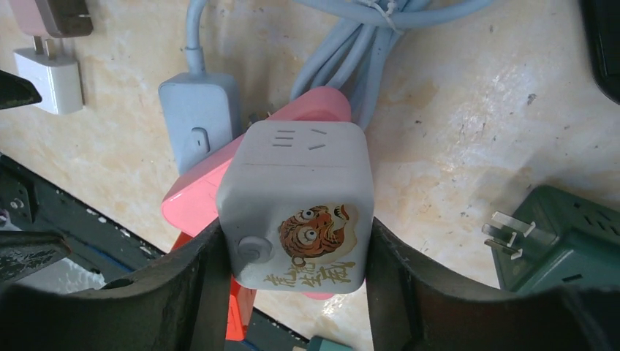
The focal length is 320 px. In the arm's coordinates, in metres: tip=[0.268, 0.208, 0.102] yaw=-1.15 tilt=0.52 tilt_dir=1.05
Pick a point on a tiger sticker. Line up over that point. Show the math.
Tiger sticker: pixel (316, 232)
Spot straight below the gripper: (301, 221)
Error right in the image ≈ 0.016 m
Error up in the image ≈ 0.018 m (measured parallel to the ground, though from here the point appears below the landing spot)
Image right, in the arm's axes = (cos(yaw), sin(yaw)) = (cos(-1.15), sin(-1.15)) = (0.408, -0.913)
Image up, in the arm's axes = (-sin(yaw), cos(yaw)) = (0.913, 0.408)
Move = error right × image right + error up × image up = 0.016 × (0.408, -0.913) + 0.018 × (0.913, 0.408) = (0.023, -0.007) m
Target = tip + move = (0.268, 0.208) + (0.023, -0.007) = (0.291, 0.201) m
Length of the move = √(0.023² + (-0.007)²) = 0.024 m
Lined up already (within 0.02 m)? 0.024 ≥ 0.02, so no
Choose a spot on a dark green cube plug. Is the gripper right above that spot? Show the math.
Dark green cube plug: pixel (563, 237)
Spot straight below the gripper: (301, 221)
Error right in the image ≈ 0.121 m
Error up in the image ≈ -0.007 m
Image right, in the arm's axes = (cos(yaw), sin(yaw)) = (cos(-1.15), sin(-1.15)) = (0.408, -0.913)
Image up, in the arm's axes = (-sin(yaw), cos(yaw)) = (0.913, 0.408)
Move = error right × image right + error up × image up = 0.121 × (0.408, -0.913) + (-0.007) × (0.913, 0.408) = (0.043, -0.113) m
Target = tip + move = (0.268, 0.208) + (0.043, -0.113) = (0.311, 0.095) m
Length of the move = √(0.043² + (-0.113)²) = 0.121 m
Lined up (within 0.02 m)? 0.121 ≥ 0.02, so no
